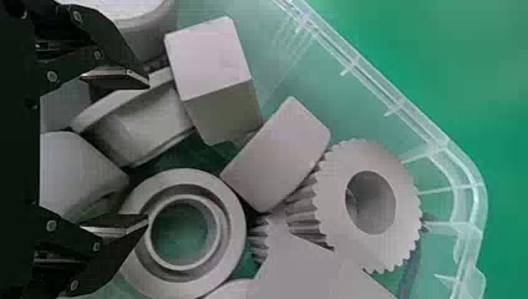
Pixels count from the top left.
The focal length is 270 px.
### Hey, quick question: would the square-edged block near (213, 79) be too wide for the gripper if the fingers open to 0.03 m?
Yep.

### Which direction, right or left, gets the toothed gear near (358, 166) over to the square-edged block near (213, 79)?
left

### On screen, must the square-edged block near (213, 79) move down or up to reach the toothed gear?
down

